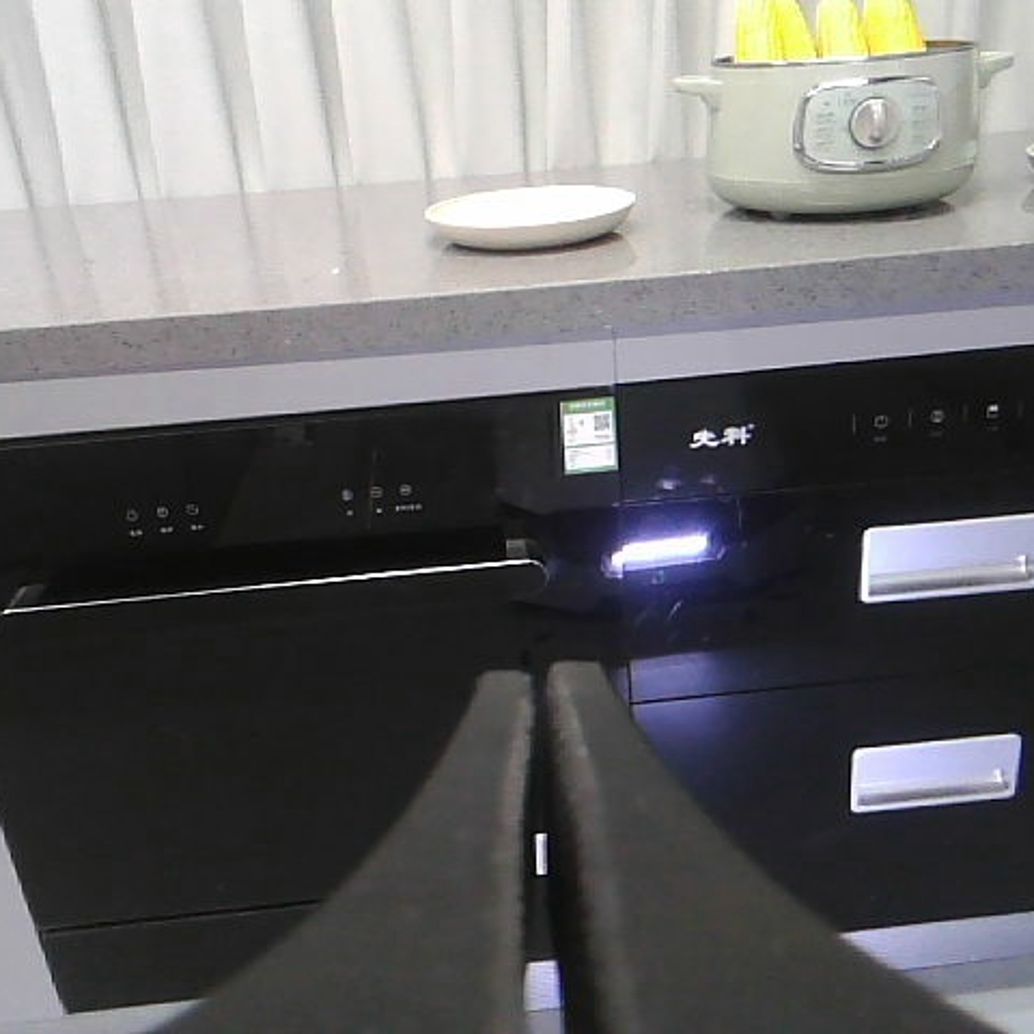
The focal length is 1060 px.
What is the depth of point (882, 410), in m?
0.89
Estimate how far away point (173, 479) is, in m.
0.87
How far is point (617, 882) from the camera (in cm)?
7.6
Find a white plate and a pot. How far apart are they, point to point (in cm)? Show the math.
White plate: at (539, 227), depth ≈ 90.5 cm
Pot: at (834, 134), depth ≈ 89.3 cm
Difference across the image ≈ 25.7 cm
Depth difference = 90.5 - 89.3 = 1.2 cm
Straight-line distance = √(difference across the image² + depth difference²) = √(25.7² + 1.2²) = 25.7 cm
